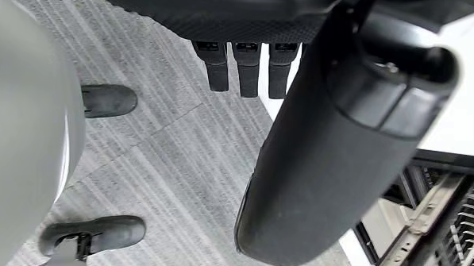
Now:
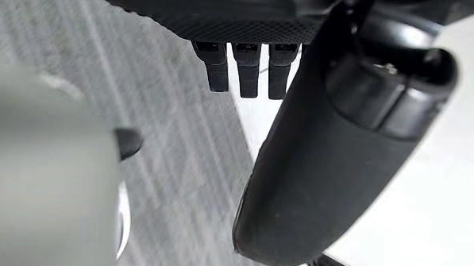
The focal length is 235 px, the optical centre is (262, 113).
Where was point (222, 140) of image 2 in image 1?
hidden
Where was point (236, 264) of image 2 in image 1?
[248, 171]
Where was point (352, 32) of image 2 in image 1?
on the gripper
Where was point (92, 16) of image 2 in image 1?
out of view
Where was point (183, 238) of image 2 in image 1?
[192, 154]
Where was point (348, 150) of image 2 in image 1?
on the gripper
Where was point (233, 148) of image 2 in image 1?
hidden
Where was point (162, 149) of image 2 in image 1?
[147, 71]
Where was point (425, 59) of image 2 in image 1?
on the gripper
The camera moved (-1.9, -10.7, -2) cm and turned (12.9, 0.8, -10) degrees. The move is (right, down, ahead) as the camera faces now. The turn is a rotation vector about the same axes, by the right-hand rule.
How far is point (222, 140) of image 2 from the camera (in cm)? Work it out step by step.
Match in image 1: hidden, so can't triangulate
Estimated depth: about 65.5 cm
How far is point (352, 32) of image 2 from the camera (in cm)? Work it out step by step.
Match in image 1: it moves with the camera, so can't triangulate
Estimated depth: about 4.2 cm
